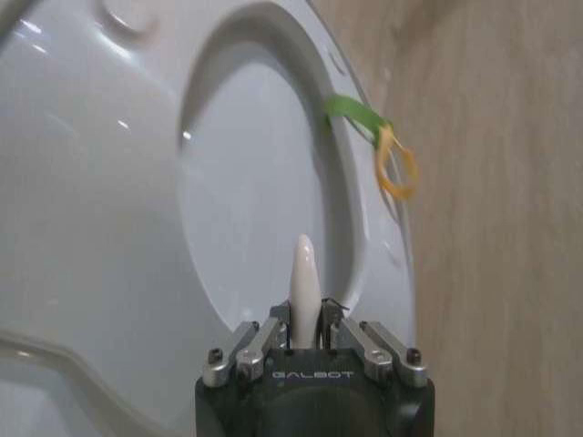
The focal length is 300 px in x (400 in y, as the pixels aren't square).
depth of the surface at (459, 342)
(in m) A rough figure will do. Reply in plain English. Relative to the camera, the surface at (459, 342) sits at a depth of 0.58 m.
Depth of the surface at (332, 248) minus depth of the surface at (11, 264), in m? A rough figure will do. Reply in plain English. From the camera, the surface at (332, 248) is more distant than the surface at (11, 264) by 0.19 m.
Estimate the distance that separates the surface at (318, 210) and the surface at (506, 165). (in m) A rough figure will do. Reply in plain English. A string stretched from the surface at (318, 210) to the surface at (506, 165) would measure 0.50 m.
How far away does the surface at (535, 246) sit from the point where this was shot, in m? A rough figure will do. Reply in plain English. The surface at (535, 246) is at a depth of 0.54 m.
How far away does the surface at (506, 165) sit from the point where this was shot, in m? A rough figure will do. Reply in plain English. The distance from the camera to the surface at (506, 165) is 0.63 m.
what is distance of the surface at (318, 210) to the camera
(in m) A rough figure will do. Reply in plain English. The distance from the camera to the surface at (318, 210) is 0.37 m.
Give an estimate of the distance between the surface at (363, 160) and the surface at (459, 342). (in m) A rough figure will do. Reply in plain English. The vector from the surface at (363, 160) to the surface at (459, 342) has a length of 0.40 m.
